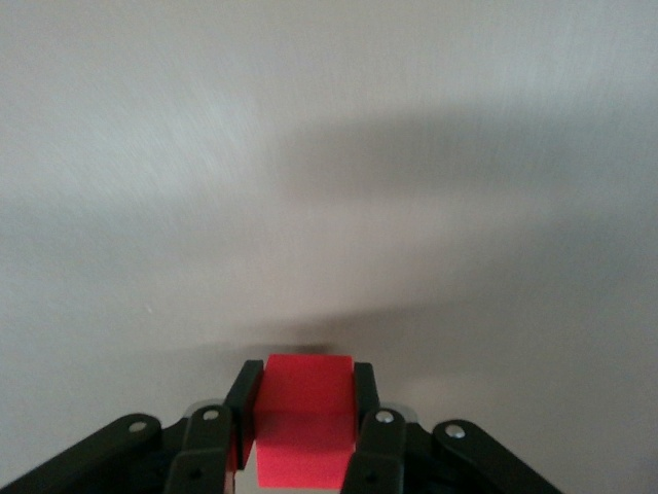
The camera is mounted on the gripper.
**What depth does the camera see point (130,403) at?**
20.1 cm

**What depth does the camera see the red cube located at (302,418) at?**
13.3 cm

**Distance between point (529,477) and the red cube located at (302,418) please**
7.0 cm

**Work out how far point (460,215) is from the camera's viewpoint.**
17.3 cm

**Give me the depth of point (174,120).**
16.7 cm

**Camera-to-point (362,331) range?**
18.8 cm

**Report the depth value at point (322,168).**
17.0 cm

